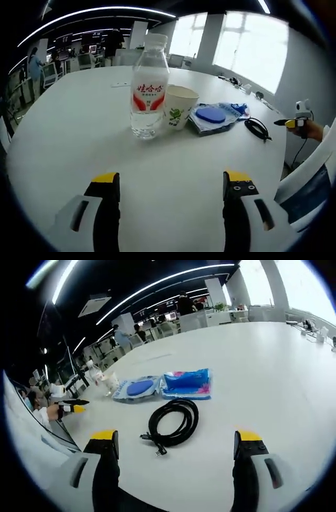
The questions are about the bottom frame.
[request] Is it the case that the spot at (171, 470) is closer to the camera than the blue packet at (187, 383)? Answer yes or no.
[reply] Yes
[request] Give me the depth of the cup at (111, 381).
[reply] 37.6 cm
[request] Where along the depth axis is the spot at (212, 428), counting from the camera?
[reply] 17.4 cm
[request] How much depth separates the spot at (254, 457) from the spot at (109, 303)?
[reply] 280.5 cm
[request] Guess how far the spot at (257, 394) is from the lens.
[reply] 18.9 cm
